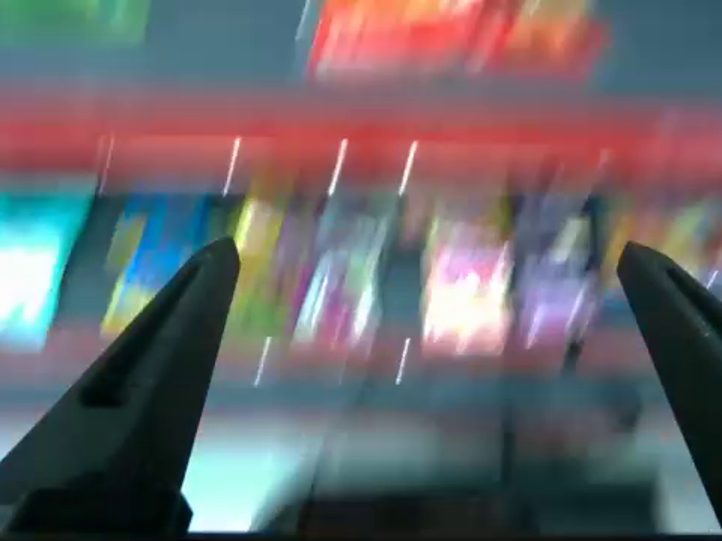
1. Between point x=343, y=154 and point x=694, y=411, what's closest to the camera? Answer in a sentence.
Point x=694, y=411 is the nearer one.
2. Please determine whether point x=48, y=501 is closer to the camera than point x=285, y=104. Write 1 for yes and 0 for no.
1
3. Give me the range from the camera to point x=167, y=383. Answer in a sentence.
That's 8.7 centimetres.
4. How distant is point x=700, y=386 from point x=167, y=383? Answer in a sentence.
I'd say 9.7 centimetres.
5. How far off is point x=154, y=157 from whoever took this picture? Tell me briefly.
Roughly 29.7 centimetres.
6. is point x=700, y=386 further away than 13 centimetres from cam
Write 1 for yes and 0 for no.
0
